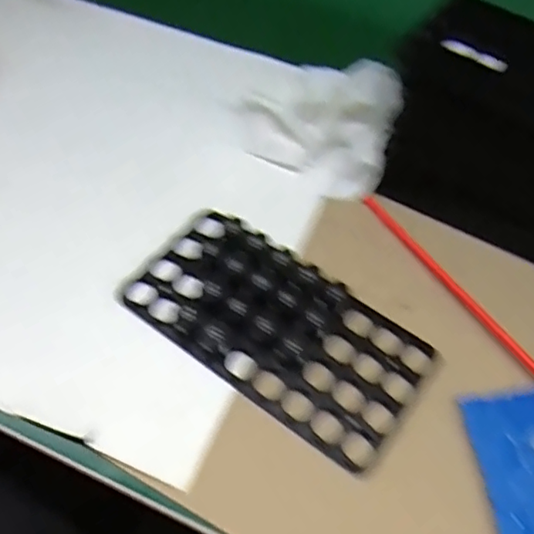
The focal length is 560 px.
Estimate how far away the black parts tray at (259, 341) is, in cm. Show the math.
Edges: (164, 248), (400, 417)
Physical size ≈ 18.9 cm
Size in the image = √((400 - 164)² + (417 - 248)²) = 290 px
Distance from the camera = focal length × physical size / size in the image = 560 × 18.9 / 290 = 36.5 cm
